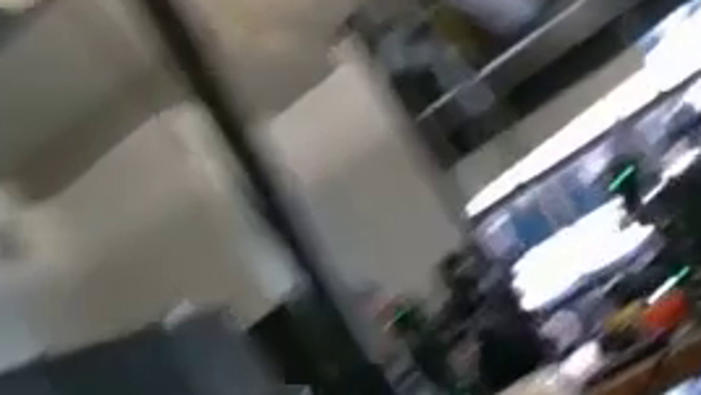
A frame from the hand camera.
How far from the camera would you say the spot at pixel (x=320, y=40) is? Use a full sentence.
From where the picture was taken, the spot at pixel (x=320, y=40) is about 13.7 ft away.
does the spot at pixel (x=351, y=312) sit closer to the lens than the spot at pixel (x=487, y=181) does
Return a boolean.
True
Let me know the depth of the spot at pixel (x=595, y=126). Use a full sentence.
Along the camera's viewing axis, the spot at pixel (x=595, y=126) is 12.5 ft out.
